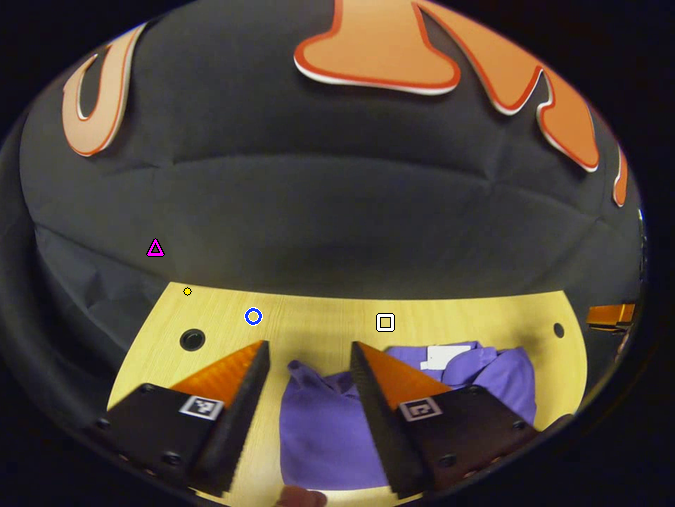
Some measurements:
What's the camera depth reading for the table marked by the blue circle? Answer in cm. 37.8 centimetres
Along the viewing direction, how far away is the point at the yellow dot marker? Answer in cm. 40.7 centimetres
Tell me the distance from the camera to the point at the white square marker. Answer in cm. 38.3 centimetres
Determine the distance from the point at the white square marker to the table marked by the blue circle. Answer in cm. 24.1 centimetres
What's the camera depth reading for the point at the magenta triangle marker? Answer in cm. 29.6 centimetres
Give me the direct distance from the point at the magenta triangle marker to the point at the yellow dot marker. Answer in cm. 15.6 centimetres
